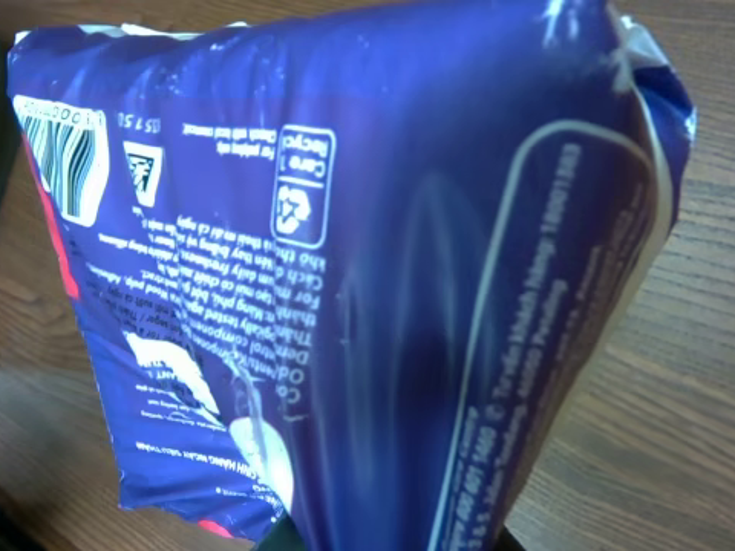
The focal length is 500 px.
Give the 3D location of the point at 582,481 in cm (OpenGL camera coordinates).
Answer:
(13.3, -12.7, -30.0)

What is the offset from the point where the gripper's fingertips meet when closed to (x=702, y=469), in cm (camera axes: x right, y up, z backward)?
(18.9, -7.8, -18.2)

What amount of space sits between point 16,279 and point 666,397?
0.574 meters

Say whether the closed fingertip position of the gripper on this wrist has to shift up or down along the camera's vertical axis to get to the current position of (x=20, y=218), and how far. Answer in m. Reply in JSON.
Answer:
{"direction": "up", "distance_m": 0.092}

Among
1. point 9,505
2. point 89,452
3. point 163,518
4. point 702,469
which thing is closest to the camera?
point 702,469

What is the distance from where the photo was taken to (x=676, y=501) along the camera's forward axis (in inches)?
11.03

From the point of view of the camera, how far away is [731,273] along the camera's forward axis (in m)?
0.277

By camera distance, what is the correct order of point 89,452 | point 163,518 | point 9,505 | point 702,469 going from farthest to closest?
point 9,505, point 89,452, point 163,518, point 702,469

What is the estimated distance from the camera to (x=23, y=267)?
1.649 feet

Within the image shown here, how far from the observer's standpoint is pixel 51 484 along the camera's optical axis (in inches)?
18.49

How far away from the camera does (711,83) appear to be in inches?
11.30

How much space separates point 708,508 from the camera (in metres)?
0.274

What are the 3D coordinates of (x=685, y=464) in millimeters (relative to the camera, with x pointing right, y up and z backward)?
(185, -110, -280)

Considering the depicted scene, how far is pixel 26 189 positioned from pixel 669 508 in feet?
1.993

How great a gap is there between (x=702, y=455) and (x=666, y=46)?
24.7 centimetres

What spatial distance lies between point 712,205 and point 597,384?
4.98 inches

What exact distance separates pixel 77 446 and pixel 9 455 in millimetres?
91

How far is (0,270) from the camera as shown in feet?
1.689

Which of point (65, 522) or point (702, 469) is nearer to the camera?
point (702, 469)

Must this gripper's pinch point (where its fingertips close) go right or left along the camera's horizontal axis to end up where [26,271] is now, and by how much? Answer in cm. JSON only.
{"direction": "left", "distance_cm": 33.9}

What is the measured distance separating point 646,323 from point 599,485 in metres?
0.103

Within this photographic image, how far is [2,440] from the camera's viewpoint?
498 mm

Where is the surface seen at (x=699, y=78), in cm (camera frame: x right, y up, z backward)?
(20.1, 11.9, -29.0)

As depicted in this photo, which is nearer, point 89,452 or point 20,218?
point 89,452

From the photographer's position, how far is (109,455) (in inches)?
17.50

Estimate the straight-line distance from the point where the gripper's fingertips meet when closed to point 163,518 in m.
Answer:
0.404

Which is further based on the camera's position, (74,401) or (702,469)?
(74,401)
